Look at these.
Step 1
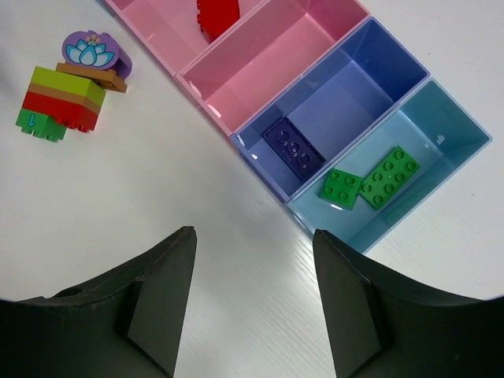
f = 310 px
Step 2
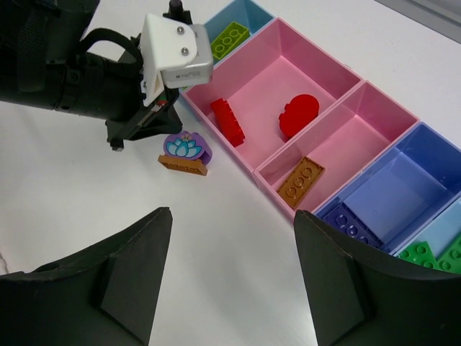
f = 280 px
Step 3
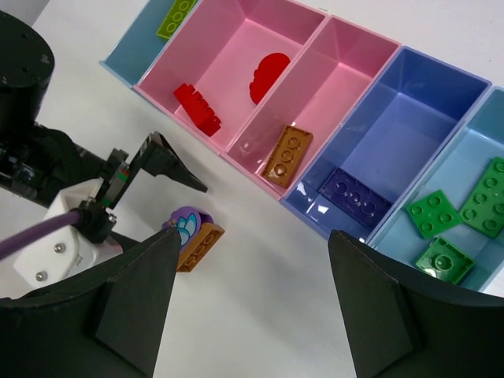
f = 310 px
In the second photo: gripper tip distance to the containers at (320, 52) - 11.2in.
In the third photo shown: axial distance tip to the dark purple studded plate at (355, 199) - 4.3in.
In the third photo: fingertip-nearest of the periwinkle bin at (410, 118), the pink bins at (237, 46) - The periwinkle bin.
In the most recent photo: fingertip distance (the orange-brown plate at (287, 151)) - 7.8in.
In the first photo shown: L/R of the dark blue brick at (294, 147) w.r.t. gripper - Right.
